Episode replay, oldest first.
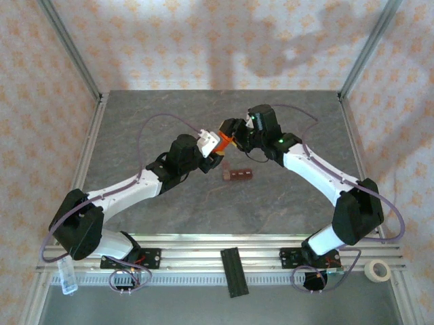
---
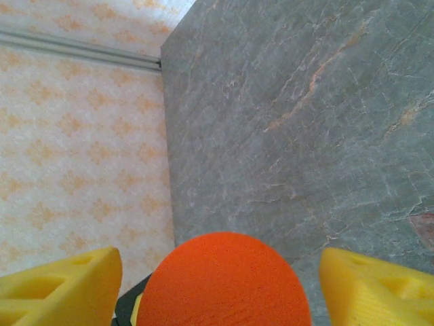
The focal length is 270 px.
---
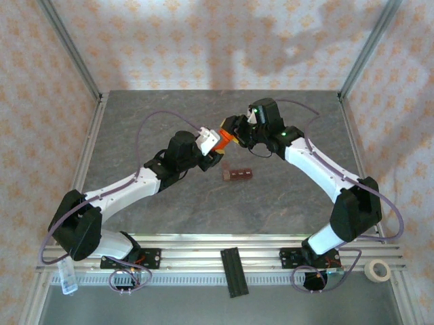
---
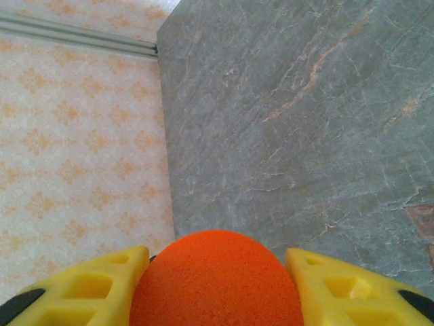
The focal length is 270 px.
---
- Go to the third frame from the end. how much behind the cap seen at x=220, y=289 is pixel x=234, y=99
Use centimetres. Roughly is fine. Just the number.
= 37
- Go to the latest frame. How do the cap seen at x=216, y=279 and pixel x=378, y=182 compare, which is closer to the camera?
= cap seen at x=216, y=279
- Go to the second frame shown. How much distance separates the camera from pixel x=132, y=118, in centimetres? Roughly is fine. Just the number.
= 73
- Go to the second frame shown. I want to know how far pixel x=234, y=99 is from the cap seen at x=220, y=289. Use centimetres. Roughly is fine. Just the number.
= 39
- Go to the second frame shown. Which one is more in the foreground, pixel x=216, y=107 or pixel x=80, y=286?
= pixel x=80, y=286
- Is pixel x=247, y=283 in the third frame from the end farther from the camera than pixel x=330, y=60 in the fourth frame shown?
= No.
